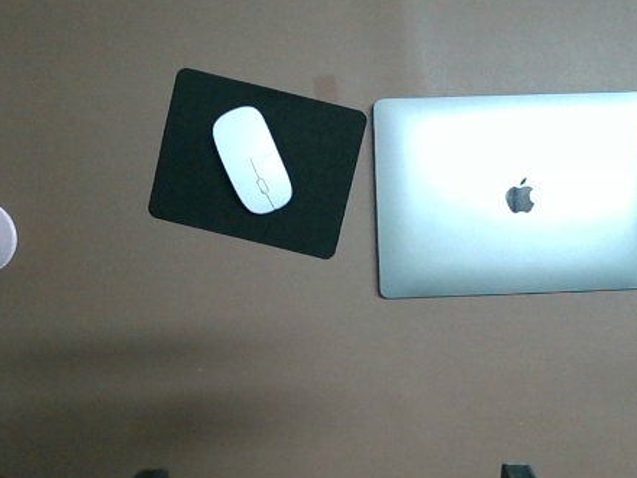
The depth at the point at (516,262) is 59 cm.
The camera sees the point at (65,367) at a depth of 64 cm.
The camera's distance to the point at (229,399) comes out to 63 cm.
From the viewpoint of this photo, the point at (362,210) is 61 cm away.
In this image, the depth of the point at (532,416) is roughly 60 cm.
By my estimate, the point at (23,299) is 64 cm from the camera.
